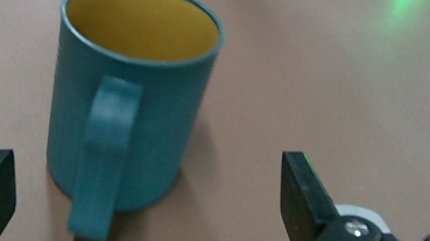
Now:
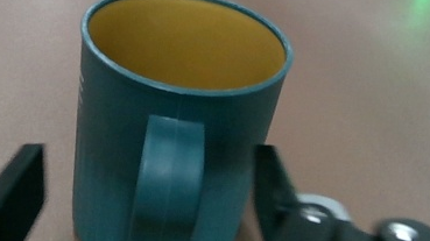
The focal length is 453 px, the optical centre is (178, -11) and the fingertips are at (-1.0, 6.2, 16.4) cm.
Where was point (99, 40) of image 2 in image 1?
[75, 18]
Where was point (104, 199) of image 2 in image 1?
[69, 136]
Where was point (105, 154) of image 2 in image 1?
[71, 103]
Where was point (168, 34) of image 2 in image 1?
[134, 17]
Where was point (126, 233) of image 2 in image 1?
[80, 159]
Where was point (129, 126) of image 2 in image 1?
[89, 82]
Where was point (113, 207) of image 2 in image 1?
[74, 142]
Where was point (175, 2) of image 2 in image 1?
out of view
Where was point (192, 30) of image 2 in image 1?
[155, 16]
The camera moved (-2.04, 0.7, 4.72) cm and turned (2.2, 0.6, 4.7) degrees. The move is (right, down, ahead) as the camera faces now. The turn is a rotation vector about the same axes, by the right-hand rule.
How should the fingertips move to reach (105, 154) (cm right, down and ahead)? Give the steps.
Same point in image 1: (71, 103)
Lens distortion: small
With the camera's turn undone = (71, 103) rotated by (-2.2, -0.6, -4.7) degrees = (75, 131)
Parallax in x = 75 - 105 = -30 px
Pixels from centre = 75 - 178 = -103 px
Depth = (focal length × move right - pixels from centre × move ahead) / parallax = (453 × (-2.04) - (-103) × 4.72) / (-30) = (-924.12 - (-486.16)) / (-30) = -437.96 / (-30) = 14.6 cm
Right of the camera = (x - centre x) × depth / focal length = (105 - 178) × 14.6 / 453 = -2.4 cm
Down from the camera = (y - centre y) × depth / focal length = (154 - (-11)) × 14.6 / 453 = 5.3 cm
From the fingertips = (right, down, depth) - fingertips = (-2.4, 5.3, 14.6) - (-1.0, 6.2, 16.4) = (-1.4, -0.9, -1.8) cm
Between the fingers? maybe
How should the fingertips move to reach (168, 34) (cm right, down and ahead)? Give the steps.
Same point in image 1: (134, 17)
Lens distortion: small
With the camera's turn undone = (134, 17) rotated by (-2.2, -0.6, -4.7) degrees = (132, 38)
Parallax in x = 132 - 168 = -36 px
Pixels from centre = 132 - 178 = -46 px
Depth = (focal length × move right - pixels from centre × move ahead) / parallax = (453 × (-2.04) - (-46) × 4.72) / (-36) = (-924.12 - (-217.12)) / (-36) = -707 / (-36) = 19.6 cm
Right of the camera = (x - centre x) × depth / focal length = (168 - 178) × 19.6 / 453 = -0.4 cm
Down from the camera = (y - centre y) × depth / focal length = (34 - (-11)) × 19.6 / 453 = 1.9 cm
From the fingertips = (right, down, depth) - fingertips = (-0.4, 1.9, 19.6) - (-1.0, 6.2, 16.4) = (0.6, -4.3, 3.2) cm
Between the fingers? no
